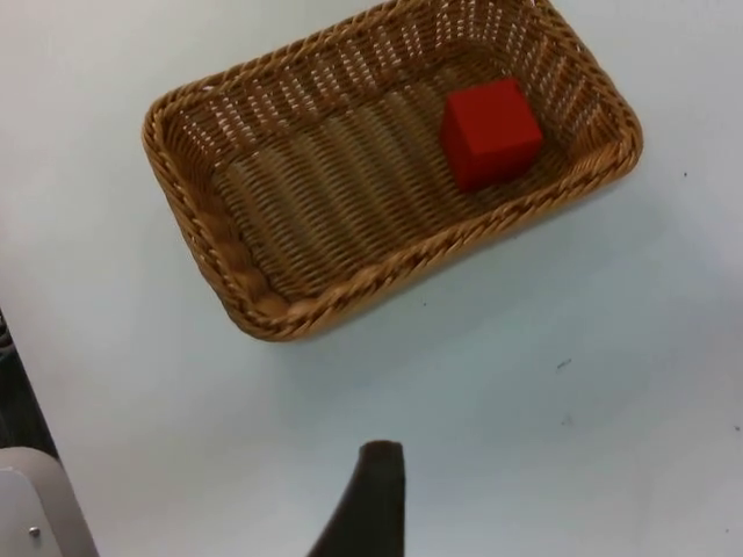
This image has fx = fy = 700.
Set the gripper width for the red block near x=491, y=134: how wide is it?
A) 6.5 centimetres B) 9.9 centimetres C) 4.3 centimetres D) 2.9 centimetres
A) 6.5 centimetres
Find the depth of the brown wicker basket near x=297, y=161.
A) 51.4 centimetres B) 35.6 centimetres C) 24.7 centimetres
A) 51.4 centimetres
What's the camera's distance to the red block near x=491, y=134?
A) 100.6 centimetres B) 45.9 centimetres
B) 45.9 centimetres
